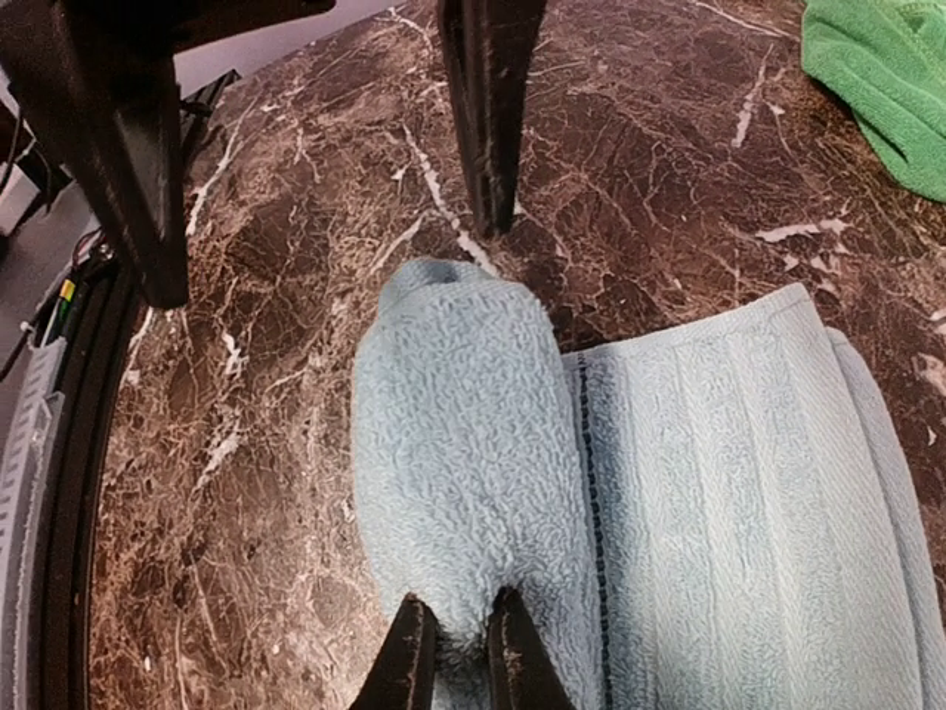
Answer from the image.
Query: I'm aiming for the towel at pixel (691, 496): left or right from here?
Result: right
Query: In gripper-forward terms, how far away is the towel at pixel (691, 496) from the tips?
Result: around 0.029m
